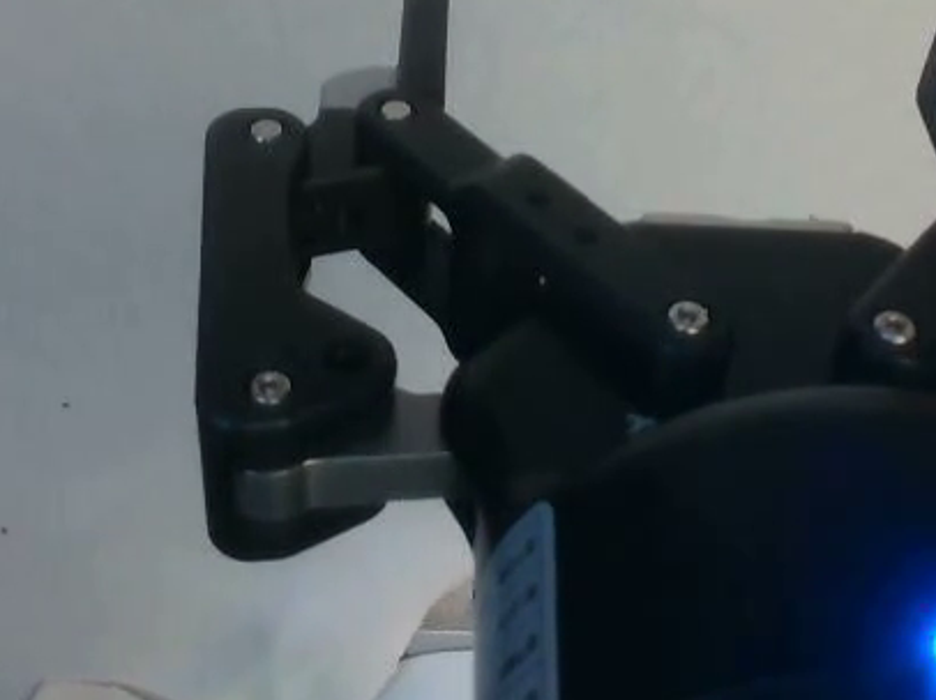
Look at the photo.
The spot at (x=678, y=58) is 0 inches above the tabletop.
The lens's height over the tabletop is 18 inches.
